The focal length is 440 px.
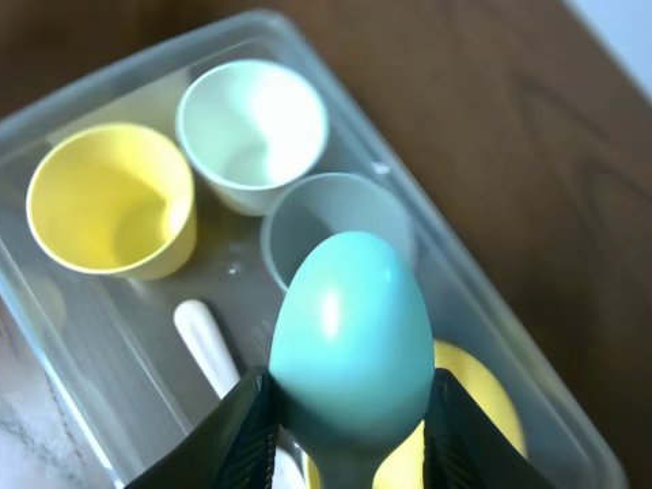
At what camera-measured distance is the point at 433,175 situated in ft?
1.11

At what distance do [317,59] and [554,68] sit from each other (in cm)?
21.2

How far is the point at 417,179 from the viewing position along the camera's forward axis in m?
0.34

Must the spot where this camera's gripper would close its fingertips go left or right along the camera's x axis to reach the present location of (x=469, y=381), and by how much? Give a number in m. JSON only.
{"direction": "right", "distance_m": 0.076}

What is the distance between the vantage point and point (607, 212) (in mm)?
351

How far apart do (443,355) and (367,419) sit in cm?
17.2

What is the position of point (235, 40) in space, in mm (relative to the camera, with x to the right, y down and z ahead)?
(-70, -159, 345)

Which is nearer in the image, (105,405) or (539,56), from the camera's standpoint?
(105,405)

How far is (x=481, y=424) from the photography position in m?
0.07

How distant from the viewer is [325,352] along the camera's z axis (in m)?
0.09

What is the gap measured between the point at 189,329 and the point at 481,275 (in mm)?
209

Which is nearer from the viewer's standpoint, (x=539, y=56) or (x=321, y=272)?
(x=321, y=272)

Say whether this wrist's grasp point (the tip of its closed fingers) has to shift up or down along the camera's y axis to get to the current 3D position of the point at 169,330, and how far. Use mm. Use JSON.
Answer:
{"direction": "down", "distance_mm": 21}

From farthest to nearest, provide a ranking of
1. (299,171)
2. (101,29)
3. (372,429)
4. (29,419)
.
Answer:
(101,29) → (29,419) → (299,171) → (372,429)

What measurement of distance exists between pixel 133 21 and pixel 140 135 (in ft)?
0.56

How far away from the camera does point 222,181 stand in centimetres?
22.3

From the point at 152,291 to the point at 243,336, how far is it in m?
0.07

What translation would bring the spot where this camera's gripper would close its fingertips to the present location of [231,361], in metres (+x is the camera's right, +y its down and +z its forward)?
(-0.064, 0.040, 0.189)

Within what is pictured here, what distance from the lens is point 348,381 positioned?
3.41 inches

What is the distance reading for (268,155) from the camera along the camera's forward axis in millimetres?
245

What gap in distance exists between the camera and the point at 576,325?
0.33m

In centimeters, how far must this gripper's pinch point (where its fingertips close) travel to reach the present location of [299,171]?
15.3

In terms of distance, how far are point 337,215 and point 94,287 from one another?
16.9 centimetres

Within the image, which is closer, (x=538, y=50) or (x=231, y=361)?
(x=231, y=361)

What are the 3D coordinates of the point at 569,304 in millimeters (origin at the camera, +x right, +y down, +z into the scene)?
(187, 46, 328)

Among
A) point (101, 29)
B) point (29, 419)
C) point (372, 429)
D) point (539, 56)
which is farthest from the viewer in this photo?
point (539, 56)

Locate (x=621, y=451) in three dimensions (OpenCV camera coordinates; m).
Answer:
(0.213, 0.150, 0.306)
